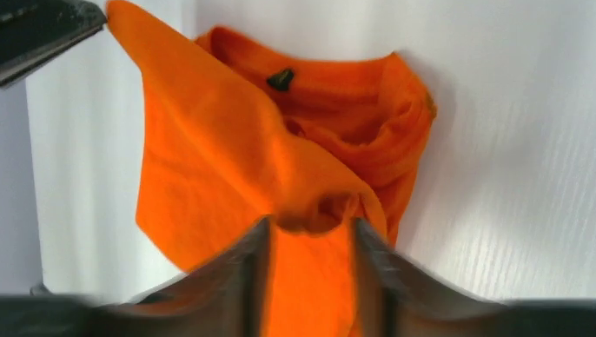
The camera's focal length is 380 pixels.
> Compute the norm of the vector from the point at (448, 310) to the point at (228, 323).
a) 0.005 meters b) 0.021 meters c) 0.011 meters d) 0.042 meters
d
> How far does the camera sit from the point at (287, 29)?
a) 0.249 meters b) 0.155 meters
a
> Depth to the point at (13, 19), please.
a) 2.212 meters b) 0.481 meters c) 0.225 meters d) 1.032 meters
c
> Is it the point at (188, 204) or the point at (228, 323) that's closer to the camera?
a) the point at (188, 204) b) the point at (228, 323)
b
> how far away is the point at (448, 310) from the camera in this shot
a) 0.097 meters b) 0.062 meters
b
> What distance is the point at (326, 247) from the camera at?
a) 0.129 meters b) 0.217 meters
b
